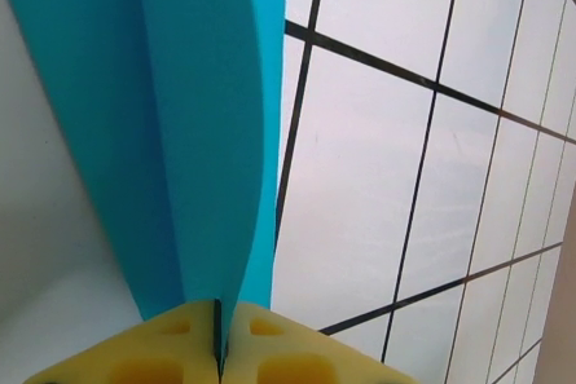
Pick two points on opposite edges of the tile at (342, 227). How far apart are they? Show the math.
Real span ~ 9.5 cm
Edge pixels: (323, 326), (373, 70)
Apparent span = sqrt((373 - 323)**2 + (326 - 70)**2) = 261 px
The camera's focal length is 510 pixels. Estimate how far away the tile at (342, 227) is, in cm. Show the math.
Distance = focal length * real span / apparent span = 510 * 9.5 / 261 = 18.6 cm
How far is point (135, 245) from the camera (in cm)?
11.4
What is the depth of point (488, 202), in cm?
30.8
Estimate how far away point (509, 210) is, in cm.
34.6
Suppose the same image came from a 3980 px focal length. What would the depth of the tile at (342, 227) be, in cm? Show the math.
Distance = focal length * real span / apparent span = 3980 * 9.5 / 261 = 144.9 cm
